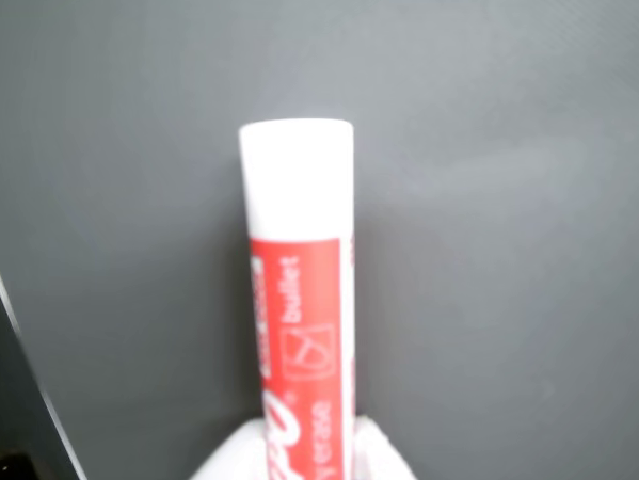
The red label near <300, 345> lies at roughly 6.9 cm from the camera.
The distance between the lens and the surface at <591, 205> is 7.8 cm.
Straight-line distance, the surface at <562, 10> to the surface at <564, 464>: 10.3 cm.
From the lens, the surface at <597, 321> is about 8.3 cm away.
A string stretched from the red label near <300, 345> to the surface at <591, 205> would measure 6.7 cm.
